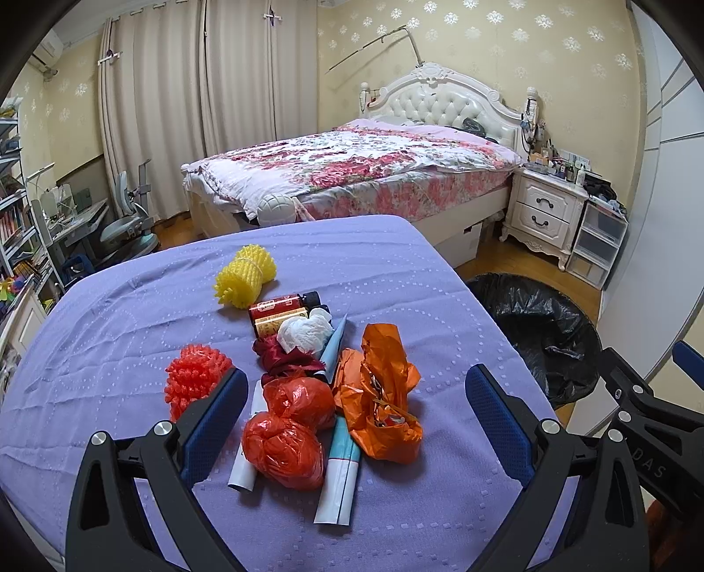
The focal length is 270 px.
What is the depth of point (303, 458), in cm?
11.9
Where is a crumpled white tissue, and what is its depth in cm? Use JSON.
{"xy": [306, 332], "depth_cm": 19.9}
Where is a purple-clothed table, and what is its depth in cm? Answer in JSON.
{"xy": [132, 307], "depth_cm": 28.2}
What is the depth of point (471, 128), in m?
1.689
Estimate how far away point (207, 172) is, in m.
1.037
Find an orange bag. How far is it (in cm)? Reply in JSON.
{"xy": [378, 391], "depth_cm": 15.3}
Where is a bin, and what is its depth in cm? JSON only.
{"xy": [536, 330], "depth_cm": 40.5}
